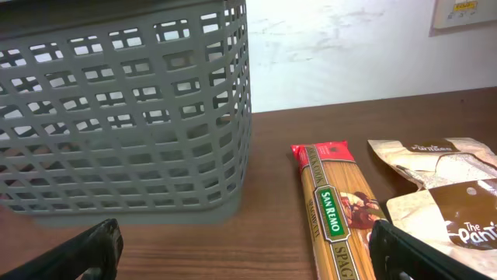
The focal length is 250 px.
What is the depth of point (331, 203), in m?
0.287
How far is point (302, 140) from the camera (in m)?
0.479
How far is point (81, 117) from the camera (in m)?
0.235
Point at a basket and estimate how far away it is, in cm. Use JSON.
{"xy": [125, 85], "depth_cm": 21.2}
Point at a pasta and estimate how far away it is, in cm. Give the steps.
Pixel: (344, 212)
Edges: (308, 217), (378, 203)
Size in the image = sqrt((378 - 308)^2 + (217 - 203)^2) = 71 px
Actual size ≈ 7.9 cm
Distance = focal length * actual size / size in the image = 250 * 7.9 / 71 = 27.8 cm
